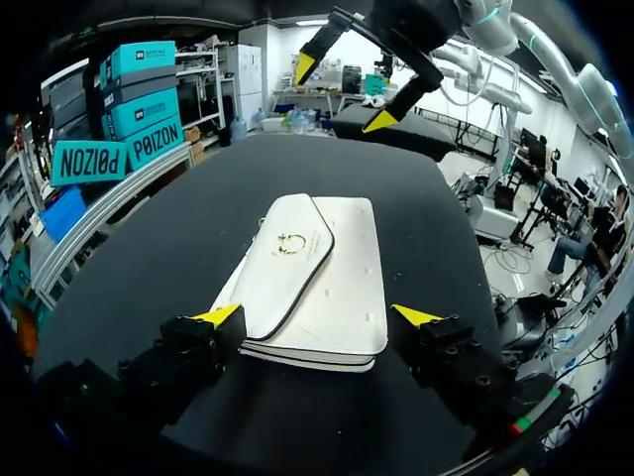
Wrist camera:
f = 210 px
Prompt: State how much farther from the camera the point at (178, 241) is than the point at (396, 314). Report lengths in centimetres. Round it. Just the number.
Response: 18

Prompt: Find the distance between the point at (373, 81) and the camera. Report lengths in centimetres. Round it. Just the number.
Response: 345

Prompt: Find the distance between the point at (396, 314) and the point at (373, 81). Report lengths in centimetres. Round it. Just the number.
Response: 485

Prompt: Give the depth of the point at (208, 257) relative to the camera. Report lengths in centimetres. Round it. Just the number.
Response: 26

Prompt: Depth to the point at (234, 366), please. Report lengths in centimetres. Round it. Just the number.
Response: 16

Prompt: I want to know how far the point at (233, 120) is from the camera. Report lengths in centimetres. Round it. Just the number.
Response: 316

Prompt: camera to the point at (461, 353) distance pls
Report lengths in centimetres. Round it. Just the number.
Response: 5

